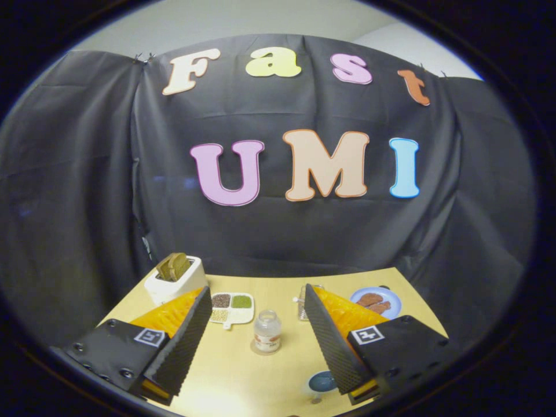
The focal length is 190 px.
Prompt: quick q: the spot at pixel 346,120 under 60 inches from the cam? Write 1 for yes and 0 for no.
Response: 1

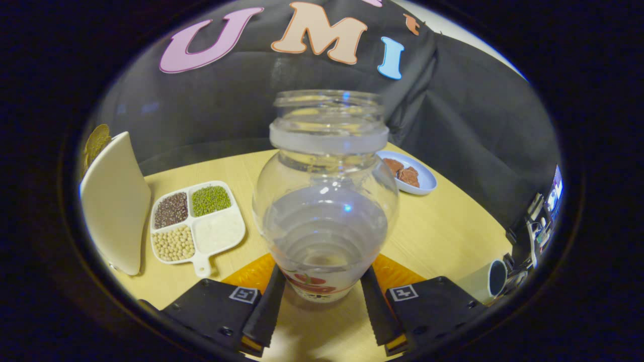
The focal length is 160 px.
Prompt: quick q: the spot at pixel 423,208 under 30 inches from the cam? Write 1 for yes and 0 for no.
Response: 1

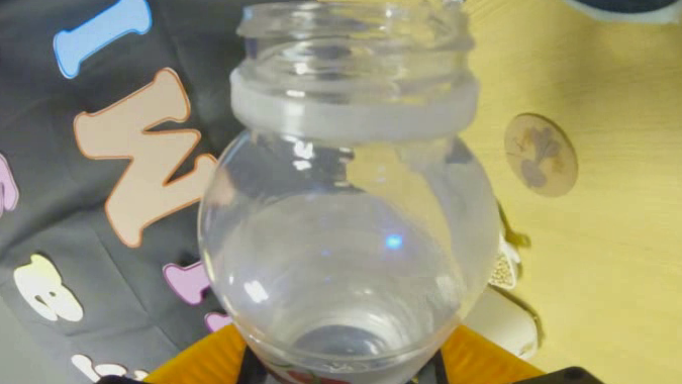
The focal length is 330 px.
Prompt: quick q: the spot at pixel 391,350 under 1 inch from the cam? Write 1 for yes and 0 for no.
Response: 0

